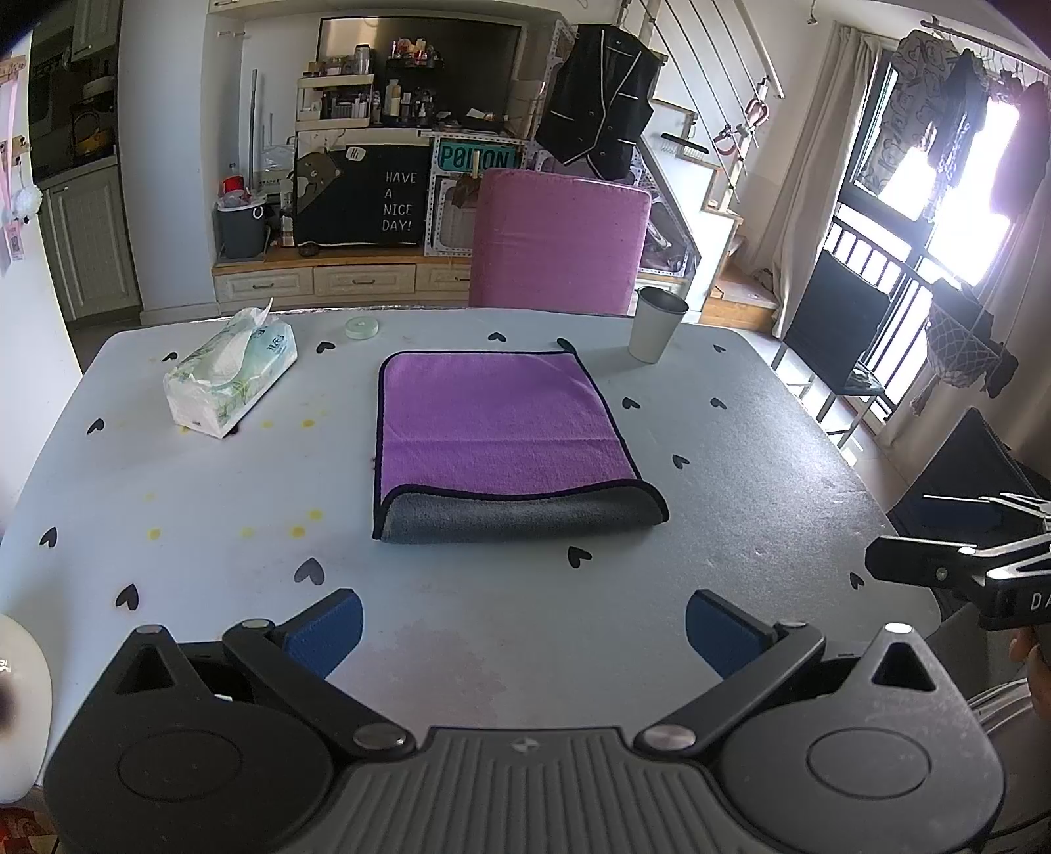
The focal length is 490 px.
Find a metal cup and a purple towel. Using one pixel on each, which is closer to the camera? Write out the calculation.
Metal cup: pixel (654, 324), depth ~ 69.7 cm
Purple towel: pixel (500, 421), depth ~ 58.4 cm
Compare the depths: 58.4 < 69.7
Closer to the camera: purple towel
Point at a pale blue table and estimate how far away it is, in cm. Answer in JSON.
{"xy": [198, 526], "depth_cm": 40.9}
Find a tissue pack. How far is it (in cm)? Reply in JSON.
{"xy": [230, 375], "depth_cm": 47.9}
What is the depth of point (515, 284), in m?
1.97
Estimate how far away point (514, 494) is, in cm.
50.9
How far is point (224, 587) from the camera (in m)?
0.38
